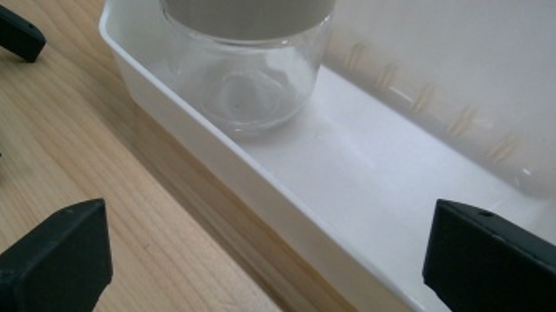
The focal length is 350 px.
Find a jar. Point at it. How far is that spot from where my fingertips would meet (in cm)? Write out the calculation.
Where the fingertips would meet: pixel (263, 214), depth ≈ 11.2 cm
Jar: pixel (249, 73), depth ≈ 15.3 cm
Forward = object depth − fingertip depth = 15.3 − 11.2 = 4.1 cm
Right of the fingertips ≈ -0.3 cm
Down from the fingertips ≈ -5.9 cm
Distance = √(forward² + right² + down²) = √(4.1² + (-0.3)² + (-5.9)²) = 7.2 cm
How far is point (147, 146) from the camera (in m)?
0.201
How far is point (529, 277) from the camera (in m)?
0.066
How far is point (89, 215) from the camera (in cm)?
7.9
